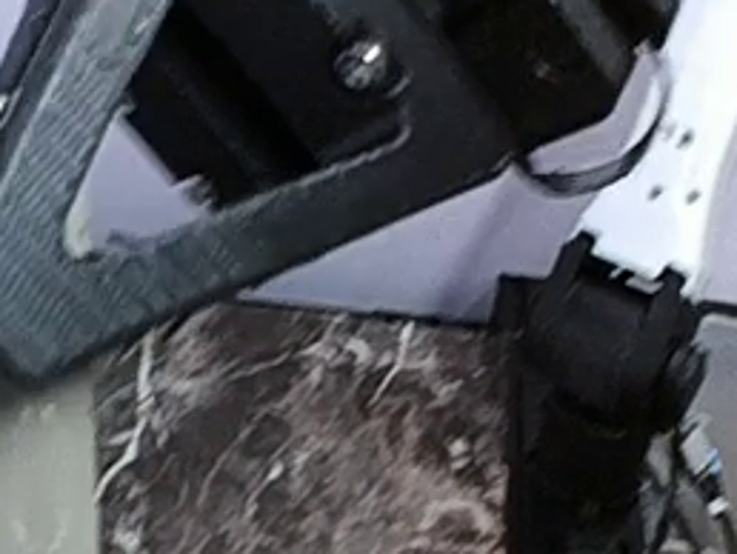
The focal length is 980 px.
In terms of distance to the camera, between the surface at x=367, y=129 and the surface at x=701, y=4 the larger belongs to the surface at x=701, y=4.
Seen from the camera, the surface at x=449, y=509 lies at a depth of 0.52 meters.
The surface at x=215, y=295 has a depth from the camera of 0.12 meters.
The surface at x=544, y=444 has a depth from the camera of 0.51 meters.
